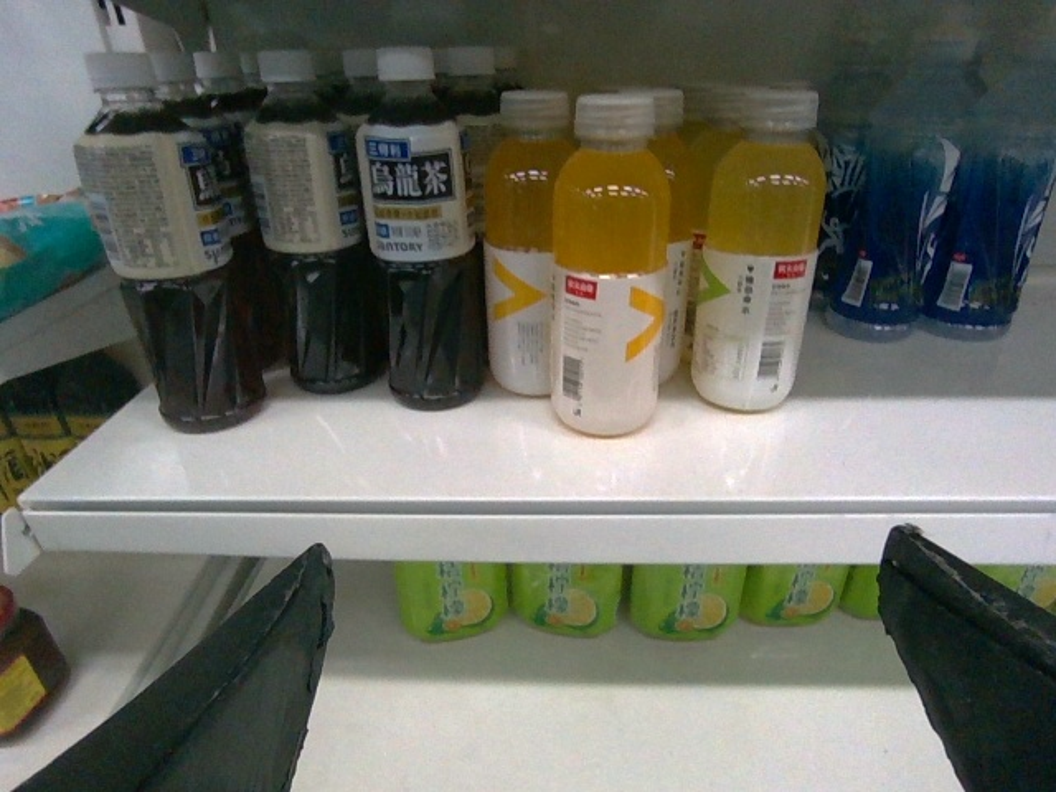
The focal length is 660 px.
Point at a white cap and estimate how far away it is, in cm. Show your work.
Position in the image: (401, 65)
Edge pixels: (378, 65), (431, 62)
Size in the image = sqrt((431 - 378)**2 + (65 - 62)**2) = 53 px
Real size ~ 2.8 cm
Depth = focal length * real size / size in the image = 660 * 2.8 / 53 = 34.9 cm
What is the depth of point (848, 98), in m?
0.49
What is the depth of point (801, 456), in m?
0.38
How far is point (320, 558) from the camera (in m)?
0.09
